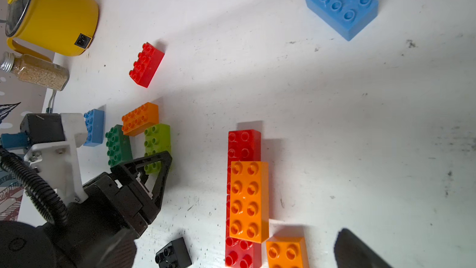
The lateral shift required before the jaws line up with the black square at pixel (173, 259) is 0.073 m left.
The straight-line distance between the gripper tips and the orange brick at pixel (249, 200) is 0.091 m.
In my own camera frame, to point at the black square at pixel (173, 259) I have to go down.
